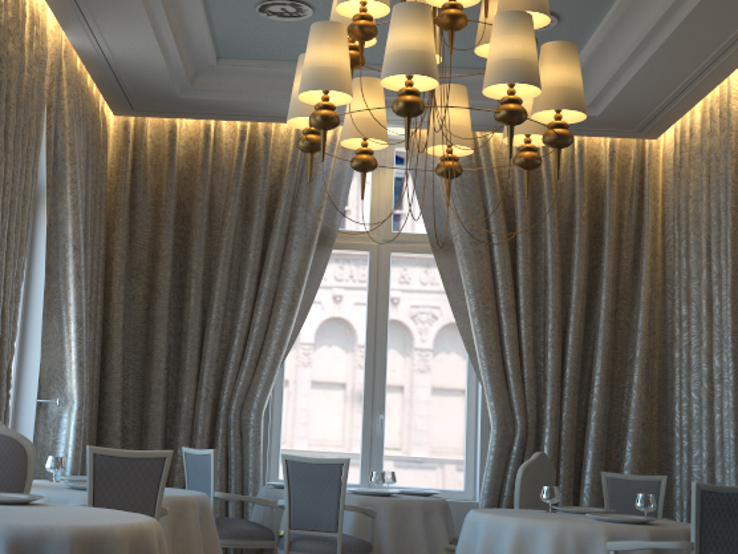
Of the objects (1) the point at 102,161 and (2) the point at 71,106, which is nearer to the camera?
(2) the point at 71,106

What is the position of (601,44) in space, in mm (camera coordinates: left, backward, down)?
(-1749, -9025, -1757)

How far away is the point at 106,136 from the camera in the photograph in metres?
10.4

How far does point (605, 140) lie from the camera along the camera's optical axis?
36.2 ft

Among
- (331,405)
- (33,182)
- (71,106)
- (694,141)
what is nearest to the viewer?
(33,182)

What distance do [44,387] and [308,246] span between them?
268 cm

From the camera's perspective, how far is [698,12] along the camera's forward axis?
776 cm

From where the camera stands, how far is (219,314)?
409 inches

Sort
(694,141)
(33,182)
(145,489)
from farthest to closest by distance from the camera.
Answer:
(694,141), (33,182), (145,489)

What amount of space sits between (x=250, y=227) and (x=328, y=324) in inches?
273

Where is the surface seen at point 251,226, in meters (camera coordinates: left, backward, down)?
(1.06, -10.59, -0.46)

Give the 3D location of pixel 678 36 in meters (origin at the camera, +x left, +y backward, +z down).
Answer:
(-2.10, -8.21, -1.64)

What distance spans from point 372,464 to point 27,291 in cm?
352

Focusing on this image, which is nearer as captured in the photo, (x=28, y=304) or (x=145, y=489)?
(x=145, y=489)

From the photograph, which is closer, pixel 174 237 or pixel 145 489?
pixel 145 489

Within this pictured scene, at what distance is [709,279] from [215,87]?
4331 mm

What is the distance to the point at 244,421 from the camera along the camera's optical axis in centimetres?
1023

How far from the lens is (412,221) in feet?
58.0

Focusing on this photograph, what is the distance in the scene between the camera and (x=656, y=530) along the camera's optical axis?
704 centimetres

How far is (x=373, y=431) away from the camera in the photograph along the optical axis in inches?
427

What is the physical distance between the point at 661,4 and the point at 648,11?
22 cm

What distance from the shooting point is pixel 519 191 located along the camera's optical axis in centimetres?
1076

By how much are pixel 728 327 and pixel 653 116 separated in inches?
80.4
